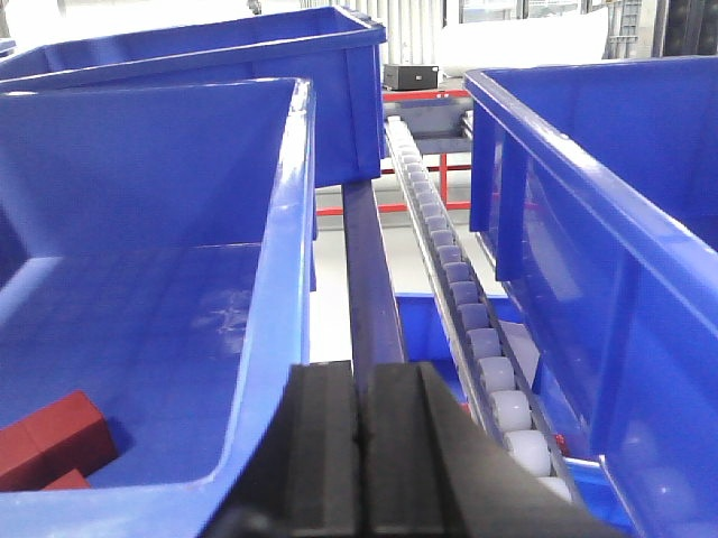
Q: Find the roller track. Give the pixel, then the depth in cm. Not visible? Then just say "N/A".
A: (471, 337), 45.6 cm
Q: How far back from the lens is the spot at pixel (353, 515)?
A: 6.9 cm
Q: I'd like the distance from the camera to the spot at pixel (56, 450).
A: 31.2 cm
Q: Locate a blue bin and estimate the distance from the camera (cm). Not visible? Then just say "N/A".
A: (286, 224), 24.9 cm
